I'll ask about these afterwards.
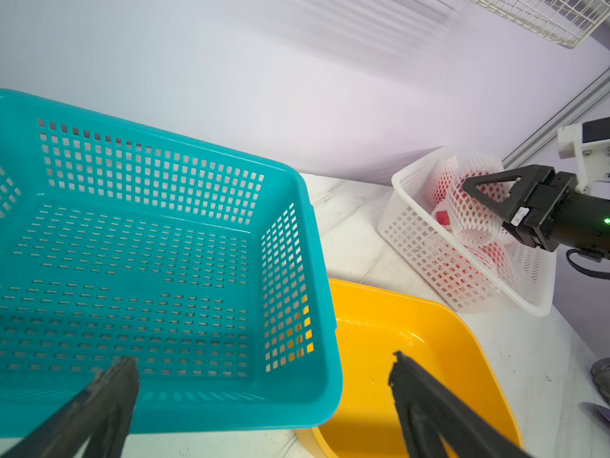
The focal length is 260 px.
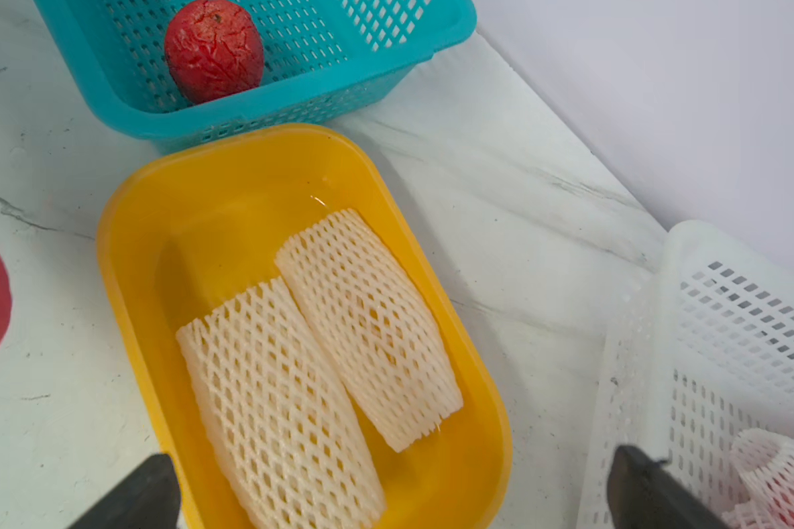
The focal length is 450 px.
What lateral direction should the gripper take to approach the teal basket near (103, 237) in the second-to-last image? left
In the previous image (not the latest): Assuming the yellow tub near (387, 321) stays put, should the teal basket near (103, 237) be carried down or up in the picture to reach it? down
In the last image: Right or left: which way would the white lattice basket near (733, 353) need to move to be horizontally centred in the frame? left
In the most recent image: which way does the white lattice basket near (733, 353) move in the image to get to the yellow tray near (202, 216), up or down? up
